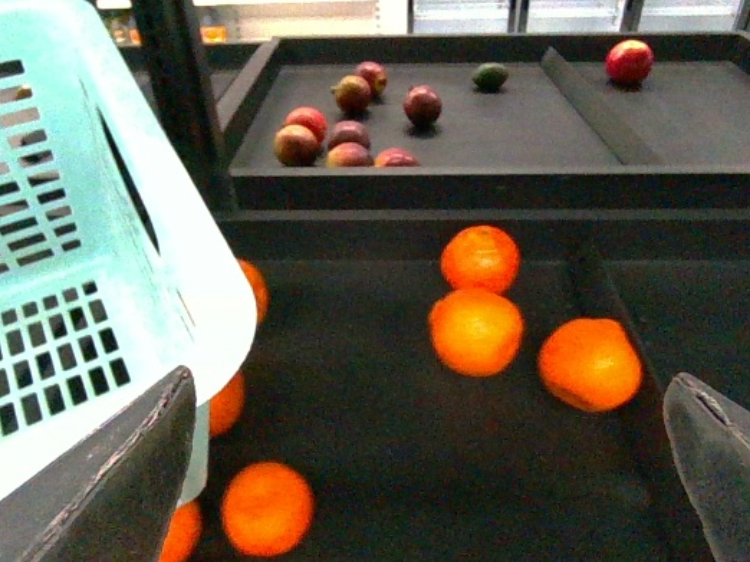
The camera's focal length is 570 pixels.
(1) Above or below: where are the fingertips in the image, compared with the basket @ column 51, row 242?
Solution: The fingertips appear below the basket @ column 51, row 242 in the image.
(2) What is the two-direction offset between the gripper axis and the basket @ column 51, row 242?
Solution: Shift 9.9 inches left and 4.9 inches down.
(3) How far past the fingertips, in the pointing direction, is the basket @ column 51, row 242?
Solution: 11.4 inches.
